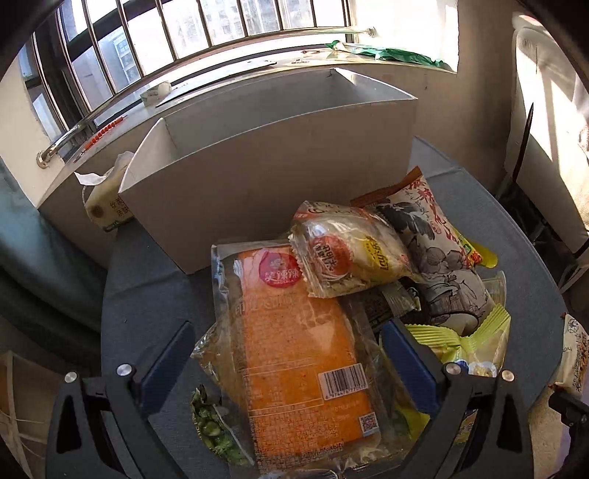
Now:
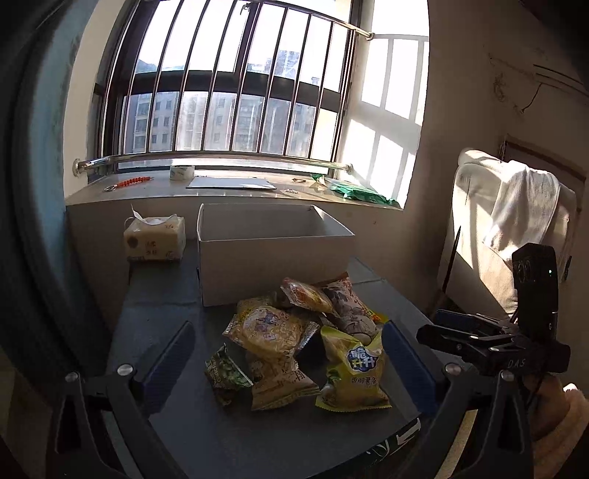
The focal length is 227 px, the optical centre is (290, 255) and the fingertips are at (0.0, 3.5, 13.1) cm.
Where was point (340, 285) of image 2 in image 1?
[414, 198]
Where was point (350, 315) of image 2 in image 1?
[442, 272]
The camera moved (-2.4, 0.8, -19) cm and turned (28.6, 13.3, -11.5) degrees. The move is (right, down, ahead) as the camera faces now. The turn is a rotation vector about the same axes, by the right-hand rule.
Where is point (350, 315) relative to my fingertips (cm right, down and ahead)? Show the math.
In image 1: (442, 272)
Lens distortion: large, but it mostly cancels out here
Corrected for the turn = (442, 272) rotated by (-28.6, -13.3, 11.5) degrees = (378, 420)
Disparity in y = 420 − 315 = 105 px
Pixels from centre = 420 − 255 = 165 px
Depth = (focal length × move down − pixels from centre × move ahead) / disparity = (227 × 0.8 − 165 × (-19)) / 105 = (181.6 − (-3135)) / 105 = 3316.6 / 105 = 31.6 cm
Right of the camera ≈ 8.8 cm
Down from the camera ≈ 8.8 cm
Offset = (right, down, depth) − fingertips = (8.8, 8.8, 31.6) − (0.0, 3.5, 13.1) = (8.8, 5.3, 18.5) cm
If I closed now, would that point be between the fingertips? no
